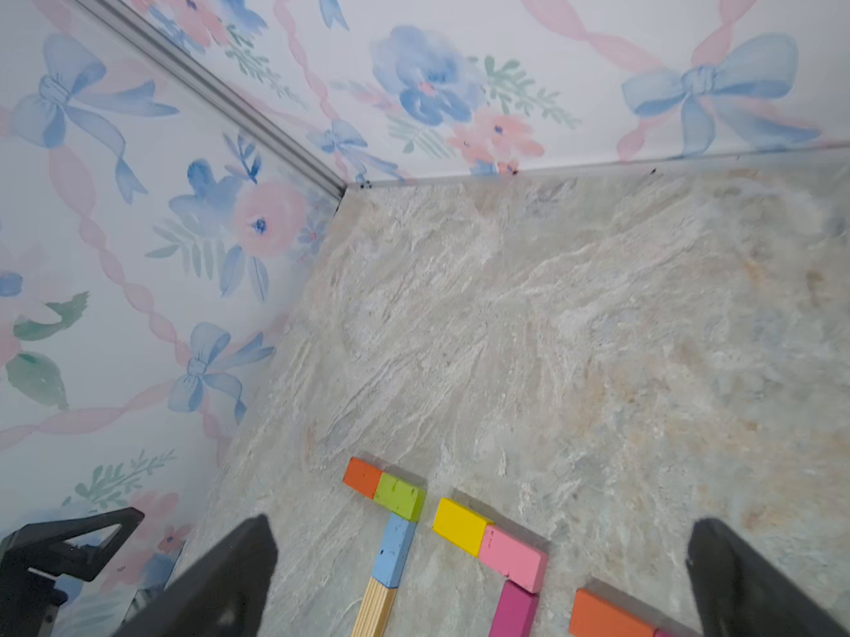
Query: Move the end effector until it points at the magenta block at pixel (518,604) — how far in each direction, sideways and vertical?
Result: right 2.3 cm and down 29.0 cm
Query: Move the end effector until it points at the orange block at pixel (604,625) — how far in each direction, sideways and vertical?
Result: right 8.5 cm and down 26.4 cm
Query: Figure out whether the yellow block at pixel (462,525) lies left or right of the hand.
Result: left
Query: Which way must you shift to be aligned with the small blue block at pixel (397,539): left or right?
Result: left
Query: What's the approach distance from the fingertips to the magenta block at pixel (518,604)?
Result: 15.6 cm
